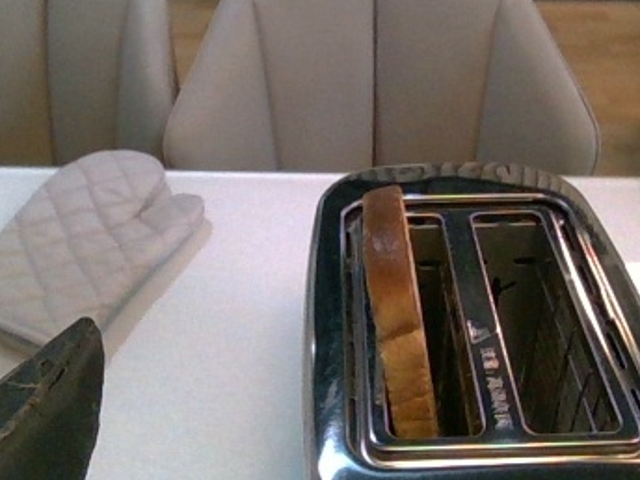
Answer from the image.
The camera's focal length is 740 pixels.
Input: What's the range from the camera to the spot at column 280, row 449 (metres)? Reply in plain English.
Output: About 0.511 m.
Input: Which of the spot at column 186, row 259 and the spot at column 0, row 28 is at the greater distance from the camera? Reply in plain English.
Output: Farther: the spot at column 0, row 28
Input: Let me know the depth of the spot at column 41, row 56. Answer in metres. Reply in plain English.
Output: Approximately 0.984 m.
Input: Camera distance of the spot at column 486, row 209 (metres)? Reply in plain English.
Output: I'd estimate 0.396 m.
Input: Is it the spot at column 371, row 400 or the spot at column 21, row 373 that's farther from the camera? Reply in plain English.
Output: the spot at column 371, row 400
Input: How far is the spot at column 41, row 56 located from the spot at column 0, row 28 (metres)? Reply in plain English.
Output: The distance is about 0.061 m.
